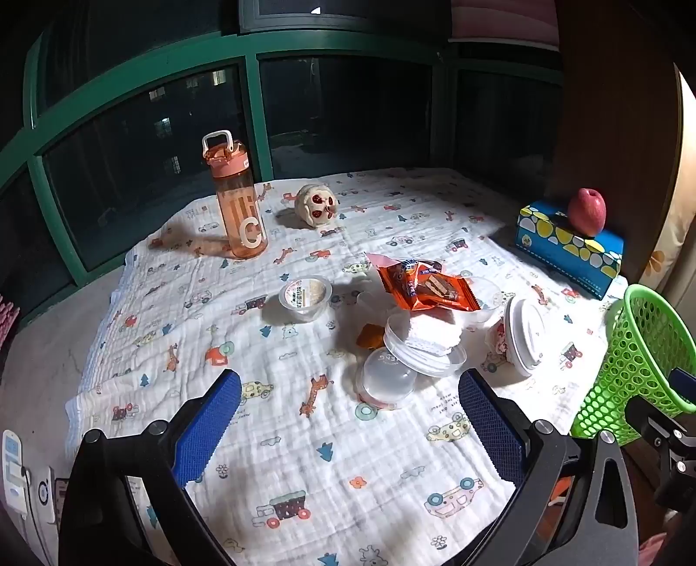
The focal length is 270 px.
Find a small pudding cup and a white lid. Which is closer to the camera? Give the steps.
Small pudding cup: at (305, 298), depth ≈ 35.0 cm
White lid: at (524, 333), depth ≈ 22.7 cm
Comparison: 22.7 < 35.0
Closer: white lid
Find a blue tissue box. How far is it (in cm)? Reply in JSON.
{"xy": [568, 248], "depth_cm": 34.4}
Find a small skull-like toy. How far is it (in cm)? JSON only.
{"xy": [316, 207], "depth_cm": 50.0}
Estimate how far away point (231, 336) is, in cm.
33.2
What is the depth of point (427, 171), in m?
0.774
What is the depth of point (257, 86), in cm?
46.6
